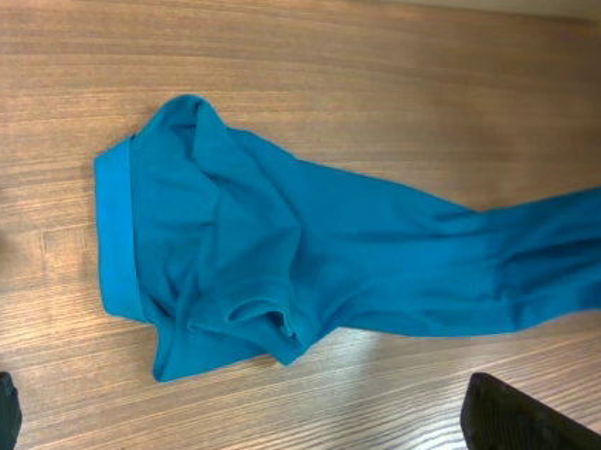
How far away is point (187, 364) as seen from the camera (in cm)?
41.3

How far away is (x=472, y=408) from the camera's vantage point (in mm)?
96

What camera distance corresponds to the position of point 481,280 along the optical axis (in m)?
0.593

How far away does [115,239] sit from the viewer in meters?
0.416

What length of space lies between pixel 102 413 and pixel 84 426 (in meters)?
0.018

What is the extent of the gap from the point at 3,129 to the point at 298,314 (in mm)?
335

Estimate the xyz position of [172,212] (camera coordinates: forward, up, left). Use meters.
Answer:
(0.438, 0.012, 0.126)

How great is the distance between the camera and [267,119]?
0.532 meters

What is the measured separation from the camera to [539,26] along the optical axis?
2.639 ft

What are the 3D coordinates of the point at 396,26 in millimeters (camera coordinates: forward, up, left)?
(661, 276, -130)

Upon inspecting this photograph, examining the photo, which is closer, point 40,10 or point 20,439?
point 20,439

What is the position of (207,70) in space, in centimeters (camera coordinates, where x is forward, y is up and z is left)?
(51.4, 17.6, 10.6)

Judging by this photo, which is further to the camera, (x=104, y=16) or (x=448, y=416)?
(x=448, y=416)

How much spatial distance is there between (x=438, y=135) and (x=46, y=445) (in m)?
0.576

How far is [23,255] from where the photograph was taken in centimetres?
38.5

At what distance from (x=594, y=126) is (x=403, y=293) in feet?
1.631

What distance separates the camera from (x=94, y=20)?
46.9cm

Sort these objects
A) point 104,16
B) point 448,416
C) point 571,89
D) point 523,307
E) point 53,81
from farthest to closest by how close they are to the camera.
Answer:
point 571,89 > point 523,307 > point 448,416 > point 104,16 > point 53,81

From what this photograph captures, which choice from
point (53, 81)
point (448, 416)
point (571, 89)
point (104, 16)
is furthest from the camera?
point (571, 89)

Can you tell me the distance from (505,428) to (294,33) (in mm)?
570

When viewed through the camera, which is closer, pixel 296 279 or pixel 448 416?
pixel 296 279

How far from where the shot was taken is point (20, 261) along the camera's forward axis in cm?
38.3

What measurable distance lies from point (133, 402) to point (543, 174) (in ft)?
2.098
